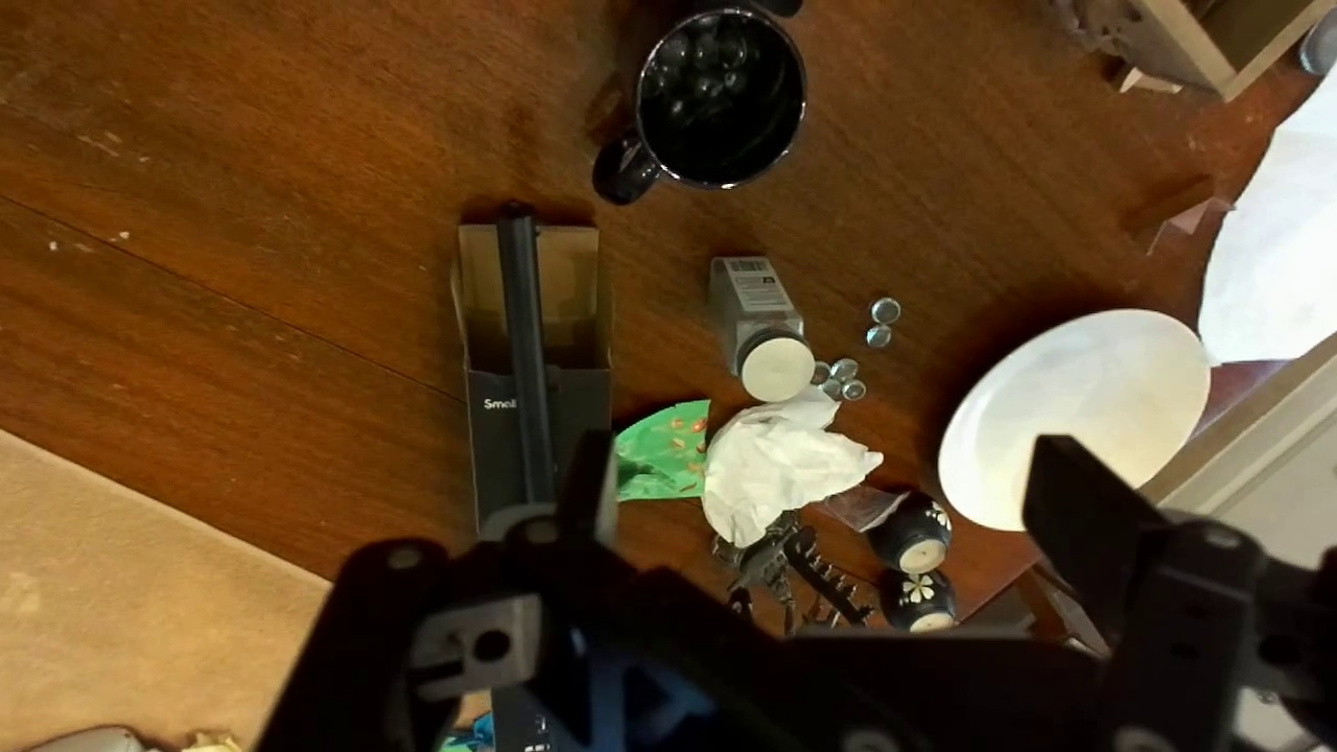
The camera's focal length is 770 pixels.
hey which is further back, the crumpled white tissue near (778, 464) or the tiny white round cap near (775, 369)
the crumpled white tissue
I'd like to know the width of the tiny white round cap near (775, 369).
approx. 43 millimetres
